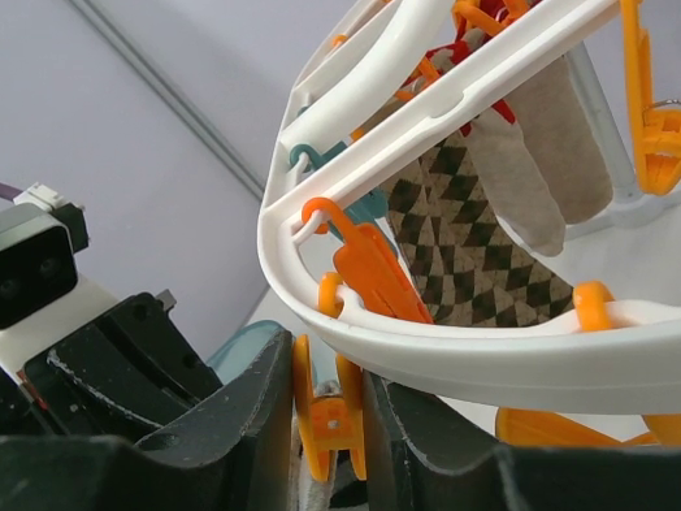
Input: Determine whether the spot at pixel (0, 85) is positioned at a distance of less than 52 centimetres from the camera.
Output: no
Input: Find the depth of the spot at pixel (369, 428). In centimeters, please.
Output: 11.6
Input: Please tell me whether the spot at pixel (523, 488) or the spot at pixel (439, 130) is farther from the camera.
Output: spot at pixel (439, 130)
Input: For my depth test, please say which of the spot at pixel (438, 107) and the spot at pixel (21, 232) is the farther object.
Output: spot at pixel (21, 232)
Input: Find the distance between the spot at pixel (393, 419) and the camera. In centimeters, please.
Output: 8.6
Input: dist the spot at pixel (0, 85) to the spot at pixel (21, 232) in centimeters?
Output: 74.4
